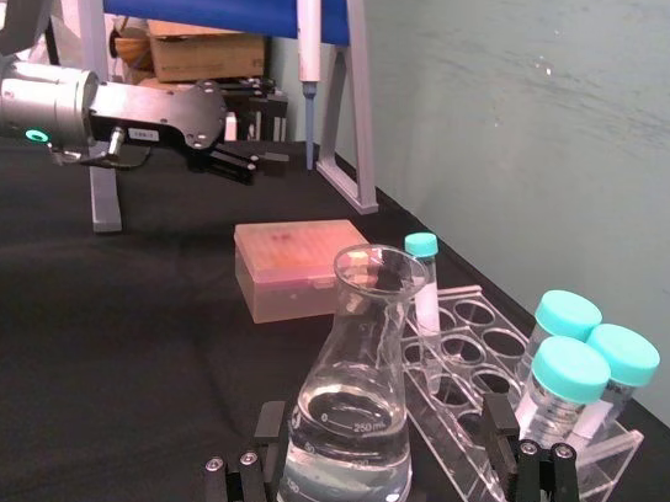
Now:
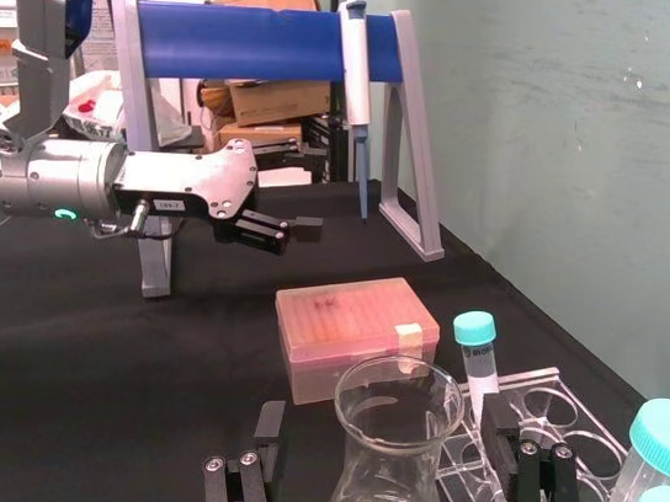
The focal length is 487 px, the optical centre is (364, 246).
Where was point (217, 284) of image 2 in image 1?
[167, 223]
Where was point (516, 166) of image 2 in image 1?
[439, 139]
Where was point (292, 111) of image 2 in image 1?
[218, 71]
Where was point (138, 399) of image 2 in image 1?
[105, 316]
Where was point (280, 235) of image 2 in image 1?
[251, 167]
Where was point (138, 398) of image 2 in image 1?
[105, 315]
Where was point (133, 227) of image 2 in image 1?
[111, 151]
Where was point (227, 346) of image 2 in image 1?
[185, 275]
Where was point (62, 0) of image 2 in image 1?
out of view
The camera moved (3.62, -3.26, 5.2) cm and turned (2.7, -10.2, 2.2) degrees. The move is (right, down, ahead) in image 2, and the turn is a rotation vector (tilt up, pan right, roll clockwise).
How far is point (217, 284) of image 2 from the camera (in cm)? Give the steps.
In image 1: (167, 223)
Lens distortion: small
Corrected for the turn = (167, 223) rotated by (-2.7, 10.2, -2.2) degrees = (262, 252)
Shift in x = 262 − 217 = 45 px
Pixels from centre = 262 − 364 = -102 px
Depth = (focal length × move right − pixels from centre × move ahead) / shift = (487 × 3.62 − (-102) × 5.2) / 45 = (1762.94 − (-530.4)) / 45 = 2293.34 / 45 = 51.0 cm
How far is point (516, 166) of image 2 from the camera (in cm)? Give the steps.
In image 1: (439, 139)
Lens distortion: small
Corrected for the turn = (439, 139) rotated by (-2.7, 10.2, -2.2) degrees = (526, 154)
Shift in y = 154 − 166 = -12 px
Pixels from centre = 154 − 246 = -92 px
Depth = (focal length × move down − pixels from centre × move ahead) / shift = (487 × (-3.26) − (-92) × 5.2) / (-12) = (-1587.62 − (-478.4)) / (-12) = -1109.22 / (-12) = 92.4 cm
